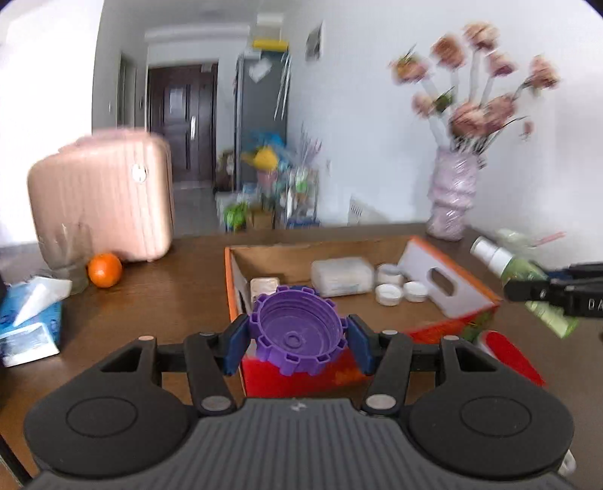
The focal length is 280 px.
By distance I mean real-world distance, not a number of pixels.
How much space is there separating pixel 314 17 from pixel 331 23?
16.63 inches

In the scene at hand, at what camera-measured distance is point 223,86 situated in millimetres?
3848

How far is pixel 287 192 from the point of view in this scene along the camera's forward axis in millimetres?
2146

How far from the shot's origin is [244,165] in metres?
2.92

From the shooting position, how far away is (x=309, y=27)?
6.259 ft

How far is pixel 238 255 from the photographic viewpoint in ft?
1.36

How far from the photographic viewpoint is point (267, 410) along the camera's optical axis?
0.185ft

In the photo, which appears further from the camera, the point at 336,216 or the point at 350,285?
the point at 336,216

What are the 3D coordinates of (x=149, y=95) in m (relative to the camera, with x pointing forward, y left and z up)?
(3.556, 2.432, 2.524)

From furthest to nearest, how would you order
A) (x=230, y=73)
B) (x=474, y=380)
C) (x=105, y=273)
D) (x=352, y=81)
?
(x=230, y=73) > (x=352, y=81) > (x=105, y=273) > (x=474, y=380)

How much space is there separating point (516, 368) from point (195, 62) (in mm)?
4976

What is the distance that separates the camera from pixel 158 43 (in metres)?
3.15

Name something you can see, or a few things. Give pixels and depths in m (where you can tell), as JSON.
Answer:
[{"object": "tissue pack", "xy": [28, 324]}, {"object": "purple toothed cap", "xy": [298, 336], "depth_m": 0.147}, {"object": "clear case", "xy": [341, 275]}, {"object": "red cardboard box", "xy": [467, 320], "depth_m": 0.279}, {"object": "pink suitcase", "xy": [102, 196], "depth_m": 0.396}]

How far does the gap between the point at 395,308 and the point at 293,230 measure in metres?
0.34

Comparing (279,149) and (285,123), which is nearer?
(279,149)

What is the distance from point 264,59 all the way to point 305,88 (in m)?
0.74

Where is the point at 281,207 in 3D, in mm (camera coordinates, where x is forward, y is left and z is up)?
(2280, 149, 365)

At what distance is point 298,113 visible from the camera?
2.45 m
